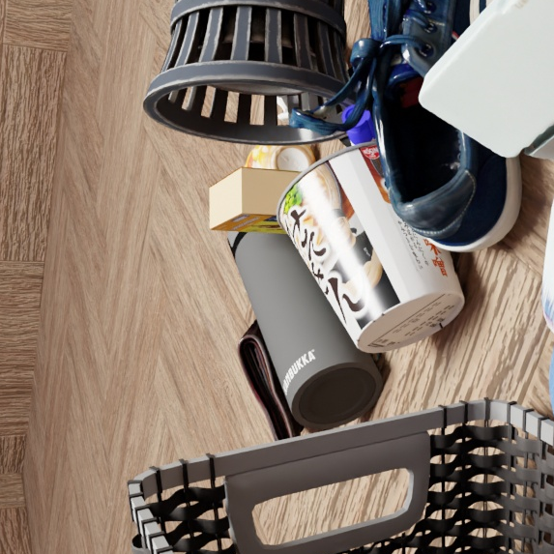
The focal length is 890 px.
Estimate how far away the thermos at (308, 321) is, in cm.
83.7
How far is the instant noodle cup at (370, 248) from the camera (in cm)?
67.0
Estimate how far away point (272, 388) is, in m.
0.85
